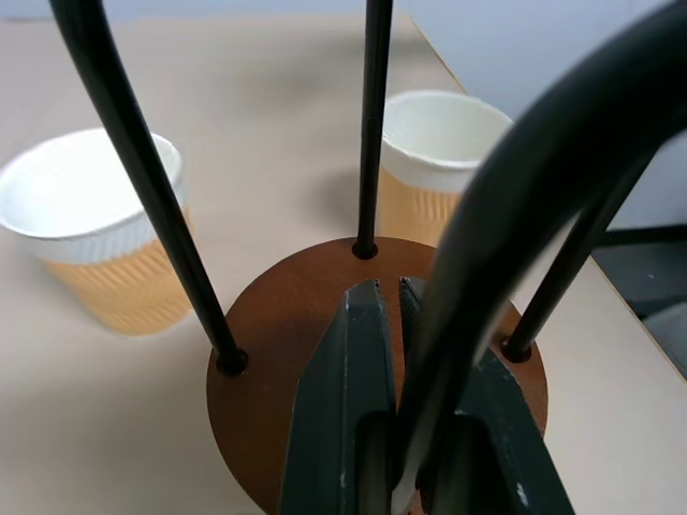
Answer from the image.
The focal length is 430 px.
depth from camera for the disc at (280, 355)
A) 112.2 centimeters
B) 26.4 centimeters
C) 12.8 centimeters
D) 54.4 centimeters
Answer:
C
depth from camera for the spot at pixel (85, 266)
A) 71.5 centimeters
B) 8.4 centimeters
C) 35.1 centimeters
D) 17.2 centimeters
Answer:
D
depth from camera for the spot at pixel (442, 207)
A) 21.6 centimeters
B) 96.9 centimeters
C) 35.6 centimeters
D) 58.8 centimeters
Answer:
A
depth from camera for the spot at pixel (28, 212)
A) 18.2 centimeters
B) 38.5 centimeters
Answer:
A
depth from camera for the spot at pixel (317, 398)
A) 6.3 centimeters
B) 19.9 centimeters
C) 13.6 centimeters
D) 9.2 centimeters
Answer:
A
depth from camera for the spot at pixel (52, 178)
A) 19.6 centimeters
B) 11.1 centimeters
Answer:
A
